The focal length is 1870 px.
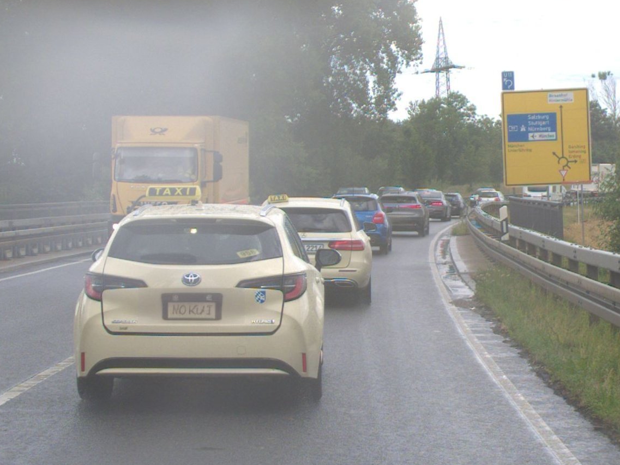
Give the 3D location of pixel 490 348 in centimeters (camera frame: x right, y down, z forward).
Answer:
(179, 115, 1858)

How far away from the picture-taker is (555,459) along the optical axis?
10.8 metres

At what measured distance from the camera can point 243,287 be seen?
1244 centimetres

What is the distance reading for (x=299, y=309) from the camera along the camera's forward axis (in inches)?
492

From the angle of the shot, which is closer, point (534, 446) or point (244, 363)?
point (534, 446)

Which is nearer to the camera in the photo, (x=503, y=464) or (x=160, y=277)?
(x=503, y=464)

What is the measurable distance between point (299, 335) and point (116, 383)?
128cm

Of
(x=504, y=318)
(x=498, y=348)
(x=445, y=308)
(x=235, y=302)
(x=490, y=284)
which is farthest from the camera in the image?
(x=490, y=284)

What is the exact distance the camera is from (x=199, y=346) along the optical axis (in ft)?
40.6

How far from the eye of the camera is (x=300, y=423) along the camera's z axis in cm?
1245

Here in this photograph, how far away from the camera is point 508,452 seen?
11.2 m

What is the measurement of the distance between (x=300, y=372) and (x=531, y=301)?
11.8 meters

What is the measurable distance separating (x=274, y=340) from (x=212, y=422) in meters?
0.68

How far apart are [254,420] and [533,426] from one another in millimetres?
1872

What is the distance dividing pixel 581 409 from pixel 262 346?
101 inches

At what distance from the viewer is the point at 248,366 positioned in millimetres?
12372

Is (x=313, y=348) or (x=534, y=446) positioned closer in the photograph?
(x=534, y=446)

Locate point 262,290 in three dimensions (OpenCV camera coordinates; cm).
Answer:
(-32, 38, 1236)

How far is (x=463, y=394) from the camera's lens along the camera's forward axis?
14018mm

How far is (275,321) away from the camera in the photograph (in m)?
12.4

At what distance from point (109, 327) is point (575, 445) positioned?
3.22 m

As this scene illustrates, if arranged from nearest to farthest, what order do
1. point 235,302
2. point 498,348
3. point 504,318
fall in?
point 235,302
point 498,348
point 504,318

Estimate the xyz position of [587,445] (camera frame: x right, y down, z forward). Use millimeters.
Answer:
(1706, 1304, 11502)
